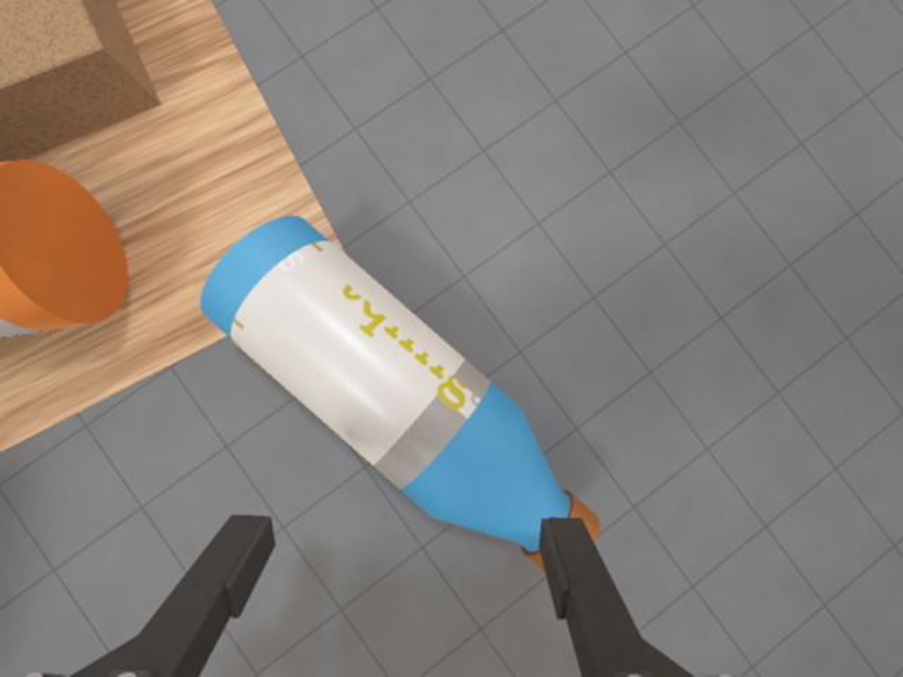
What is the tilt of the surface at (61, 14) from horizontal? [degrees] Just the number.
0

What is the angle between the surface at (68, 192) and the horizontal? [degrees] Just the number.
90

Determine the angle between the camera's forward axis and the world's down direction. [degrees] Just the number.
5

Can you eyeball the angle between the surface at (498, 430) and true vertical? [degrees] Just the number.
57

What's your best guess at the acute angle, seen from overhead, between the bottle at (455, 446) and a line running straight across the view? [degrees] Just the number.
41

